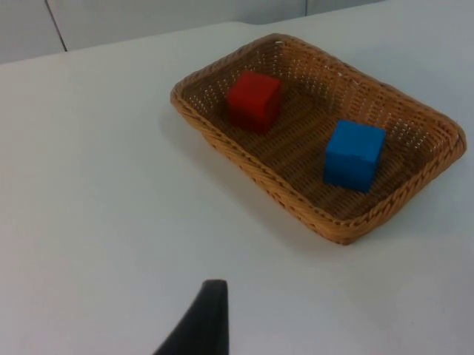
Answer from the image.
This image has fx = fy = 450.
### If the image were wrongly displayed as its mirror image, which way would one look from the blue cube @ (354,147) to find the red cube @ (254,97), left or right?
right

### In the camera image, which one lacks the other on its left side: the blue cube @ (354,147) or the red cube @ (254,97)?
the red cube

